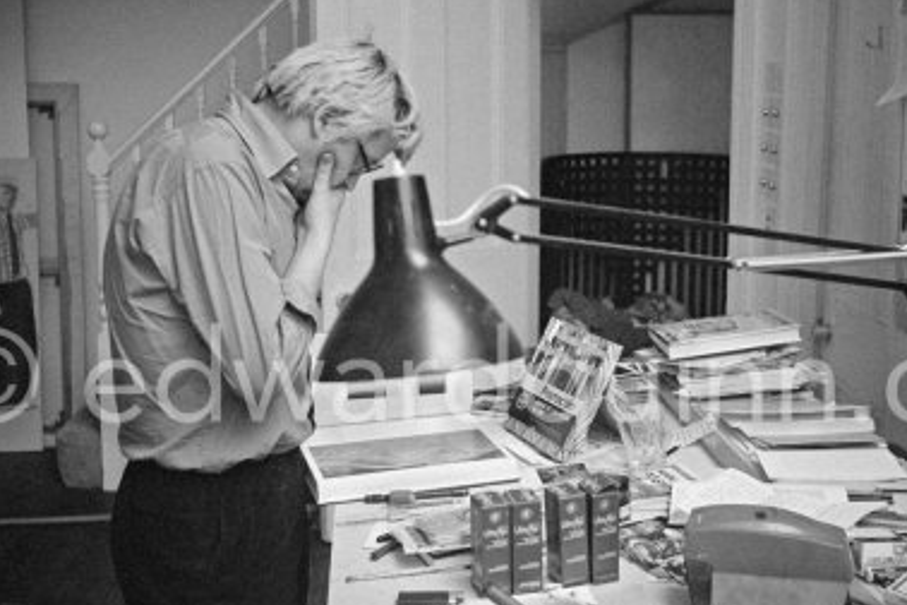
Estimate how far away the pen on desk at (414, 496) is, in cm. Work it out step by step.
Edge pixels: (360, 500), (467, 495)
Real size ~ 18.6 cm
Size in the image = sqrt((467 - 360)**2 + (500 - 495)**2) = 107 px
Focal length ~ 1210 px
Depth = focal length * real size / size in the image = 1210 * 18.6 / 107 = 210.3 cm
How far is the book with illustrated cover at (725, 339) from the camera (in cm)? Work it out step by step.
Edge pixels: (653, 344), (799, 326)
Real size ~ 30.5 cm
Size in the image = sqrt((799 - 653)**2 + (344 - 326)**2) = 147 px
Depth = focal length * real size / size in the image = 1210 * 30.5 / 147 = 251.1 cm
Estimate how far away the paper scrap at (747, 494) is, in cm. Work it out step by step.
Edge pixels: (670, 497), (846, 493)
Real size ~ 30.5 cm
Size in the image = sqrt((846 - 670)**2 + (497 - 493)**2) = 176 px
Depth = focal length * real size / size in the image = 1210 * 30.5 / 176 = 209.7 cm
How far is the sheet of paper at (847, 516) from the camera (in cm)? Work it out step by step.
Edge pixels: (823, 522), (884, 505)
Real size ~ 10.8 cm
Size in the image = sqrt((884 - 823)**2 + (522 - 505)**2) = 63 px
Depth = focal length * real size / size in the image = 1210 * 10.8 / 63 = 207.4 cm
